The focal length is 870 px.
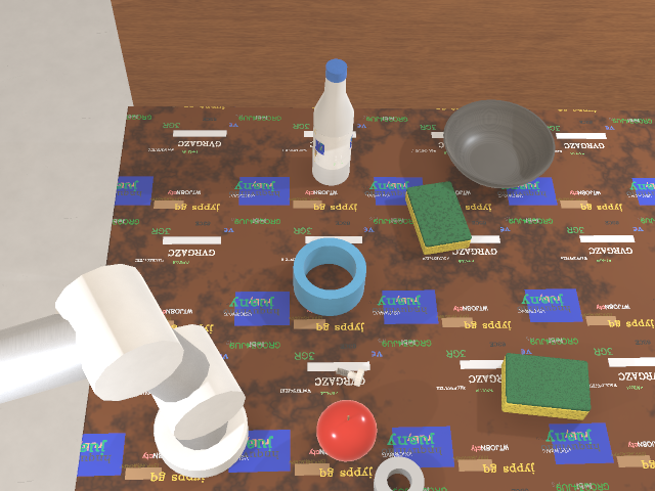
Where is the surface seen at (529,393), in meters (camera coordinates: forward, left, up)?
(1.162, -0.272, -0.199)

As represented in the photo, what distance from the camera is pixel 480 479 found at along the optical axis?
1130 millimetres

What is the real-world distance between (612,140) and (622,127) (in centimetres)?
3.9

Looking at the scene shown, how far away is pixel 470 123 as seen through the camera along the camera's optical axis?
1.447 meters

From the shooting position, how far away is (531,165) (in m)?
1.414

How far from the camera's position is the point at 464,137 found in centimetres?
144.3

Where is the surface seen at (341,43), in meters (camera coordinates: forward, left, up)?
(1.475, -0.024, 0.342)

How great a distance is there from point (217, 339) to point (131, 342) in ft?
1.418

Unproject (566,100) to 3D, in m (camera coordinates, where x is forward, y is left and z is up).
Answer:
(1.602, -0.443, 0.269)

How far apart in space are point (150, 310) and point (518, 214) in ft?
2.371

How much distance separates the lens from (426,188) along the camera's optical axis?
136.5cm

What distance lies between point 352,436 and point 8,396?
1.385 ft

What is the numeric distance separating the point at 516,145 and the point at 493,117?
6.1 centimetres

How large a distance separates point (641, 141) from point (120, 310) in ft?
3.300

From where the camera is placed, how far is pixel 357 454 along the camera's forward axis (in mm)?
1099

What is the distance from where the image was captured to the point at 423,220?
1.330 m

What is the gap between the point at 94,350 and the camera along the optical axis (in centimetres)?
81.1

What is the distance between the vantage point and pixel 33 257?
215.4 cm
